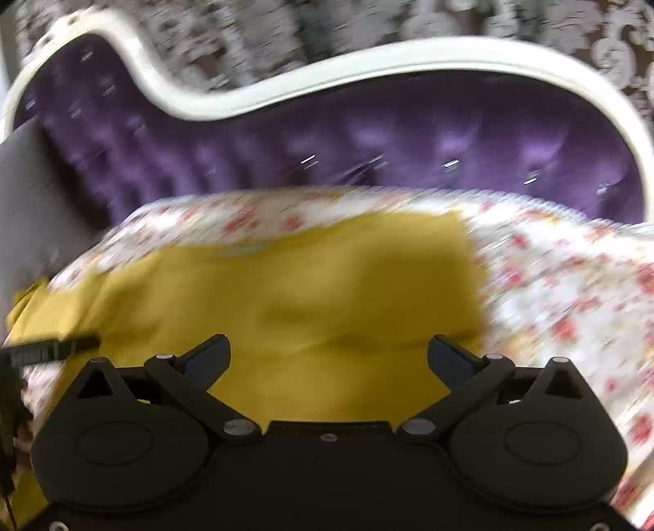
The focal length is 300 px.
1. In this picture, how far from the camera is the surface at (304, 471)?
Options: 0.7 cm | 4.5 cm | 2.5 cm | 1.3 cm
4.5 cm
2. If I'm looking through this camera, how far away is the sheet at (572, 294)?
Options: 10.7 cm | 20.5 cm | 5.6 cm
20.5 cm
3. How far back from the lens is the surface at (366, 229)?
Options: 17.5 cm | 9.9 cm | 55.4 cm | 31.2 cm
31.2 cm
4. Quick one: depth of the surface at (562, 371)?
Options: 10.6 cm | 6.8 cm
6.8 cm
